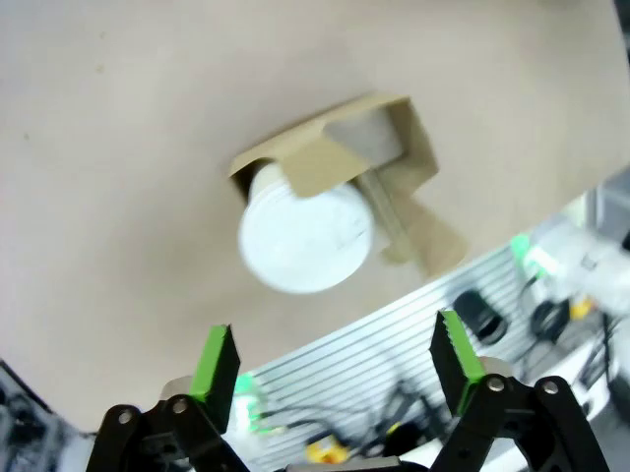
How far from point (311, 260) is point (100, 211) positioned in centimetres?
28.6

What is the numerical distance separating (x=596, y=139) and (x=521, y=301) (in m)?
0.41

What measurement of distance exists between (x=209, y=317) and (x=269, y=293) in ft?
0.29

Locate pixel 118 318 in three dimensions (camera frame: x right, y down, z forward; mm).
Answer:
(-266, 104, 427)

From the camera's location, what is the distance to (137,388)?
18.81 inches

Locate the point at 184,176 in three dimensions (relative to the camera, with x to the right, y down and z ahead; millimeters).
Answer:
(-145, -72, 375)

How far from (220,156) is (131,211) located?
0.12 m

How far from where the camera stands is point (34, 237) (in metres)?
0.36

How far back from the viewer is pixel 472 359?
10.3 cm

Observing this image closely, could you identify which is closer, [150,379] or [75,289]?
[75,289]

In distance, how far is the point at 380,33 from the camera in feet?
1.14

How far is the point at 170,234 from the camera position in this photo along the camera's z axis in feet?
1.30

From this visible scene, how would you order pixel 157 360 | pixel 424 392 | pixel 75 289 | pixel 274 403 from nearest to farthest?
1. pixel 75 289
2. pixel 157 360
3. pixel 274 403
4. pixel 424 392

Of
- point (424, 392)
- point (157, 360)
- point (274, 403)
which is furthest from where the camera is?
point (424, 392)

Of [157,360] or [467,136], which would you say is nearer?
[467,136]

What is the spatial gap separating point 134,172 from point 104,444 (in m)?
0.35

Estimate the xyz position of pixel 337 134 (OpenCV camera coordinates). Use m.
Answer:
(0.025, -0.120, 0.387)

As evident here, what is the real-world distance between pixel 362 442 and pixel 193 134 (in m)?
0.82

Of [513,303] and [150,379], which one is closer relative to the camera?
[150,379]

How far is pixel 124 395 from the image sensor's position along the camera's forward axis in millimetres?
480

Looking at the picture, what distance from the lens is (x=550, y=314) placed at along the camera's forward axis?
2.413ft

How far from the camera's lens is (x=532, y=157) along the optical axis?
440 millimetres

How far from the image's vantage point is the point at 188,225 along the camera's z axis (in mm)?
398
